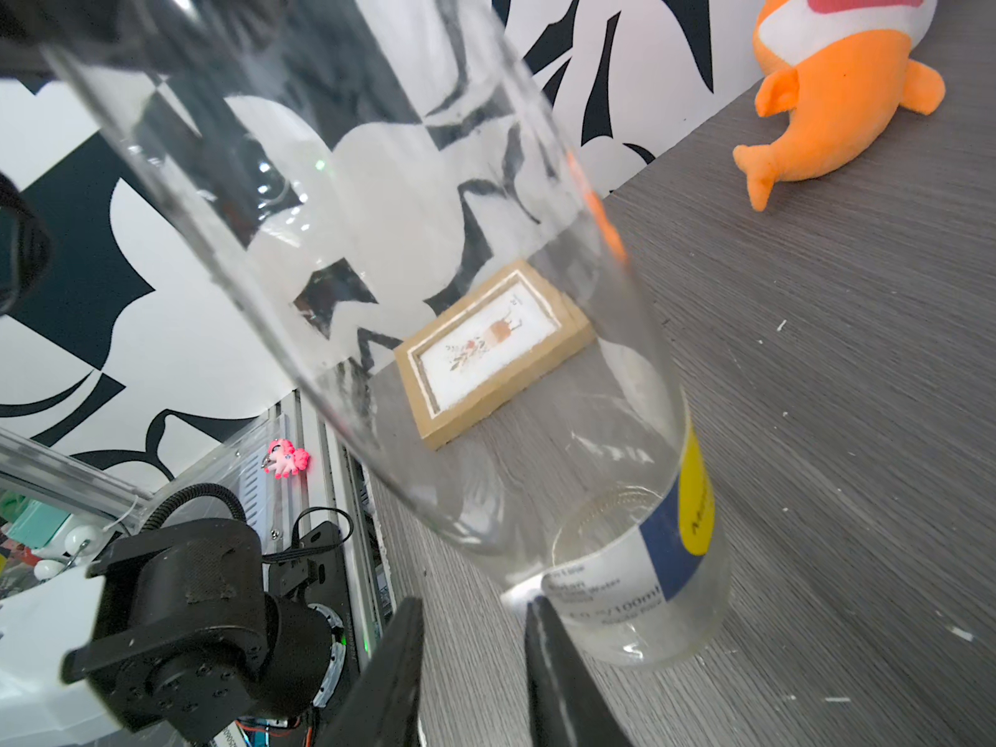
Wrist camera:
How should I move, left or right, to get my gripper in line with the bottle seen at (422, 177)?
left
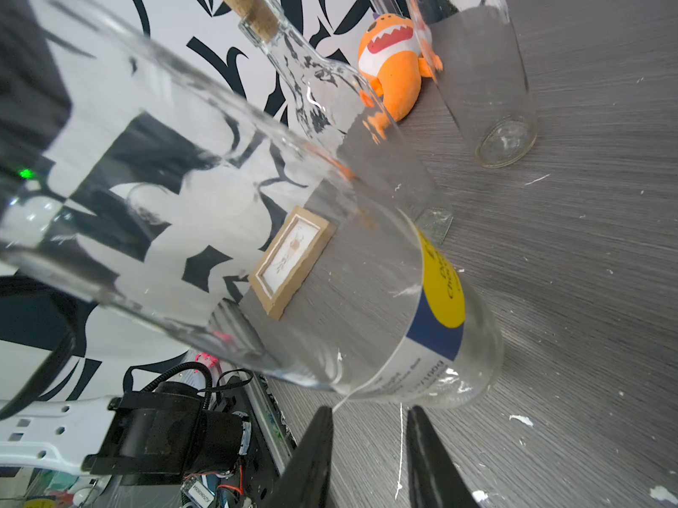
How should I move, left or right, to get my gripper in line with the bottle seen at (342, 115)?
left
